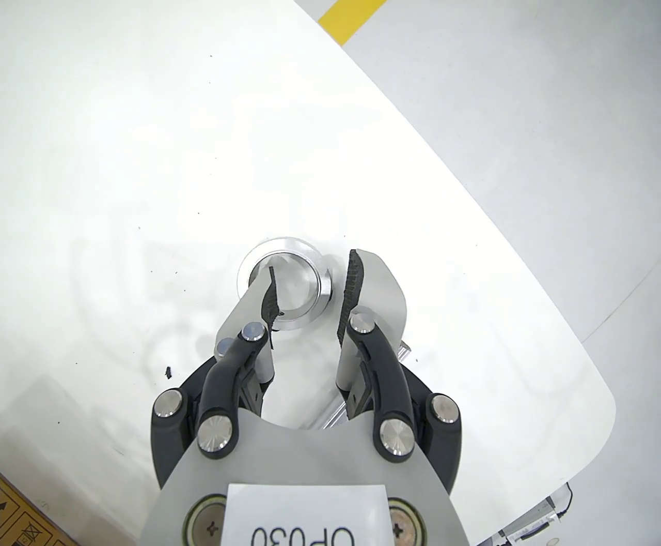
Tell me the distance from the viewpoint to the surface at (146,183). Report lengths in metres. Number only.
0.133
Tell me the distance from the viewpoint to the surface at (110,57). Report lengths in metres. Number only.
0.122
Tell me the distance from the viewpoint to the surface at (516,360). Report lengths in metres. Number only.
0.154
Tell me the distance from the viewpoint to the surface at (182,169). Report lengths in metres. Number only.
0.132
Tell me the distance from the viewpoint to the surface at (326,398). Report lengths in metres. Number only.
0.155
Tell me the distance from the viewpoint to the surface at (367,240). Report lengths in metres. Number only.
0.140
